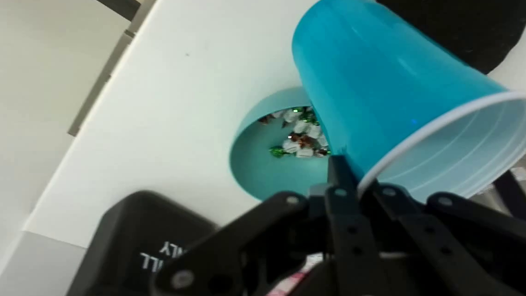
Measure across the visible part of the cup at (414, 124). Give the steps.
Real span ~ 13.7 cm
Opposite edges: (292, 50), (499, 176)
Span in pixels = sqrt((499 - 292)**2 + (176 - 50)**2) = 242 px
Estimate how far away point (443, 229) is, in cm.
9.8
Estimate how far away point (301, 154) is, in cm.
43.9
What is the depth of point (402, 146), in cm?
12.5
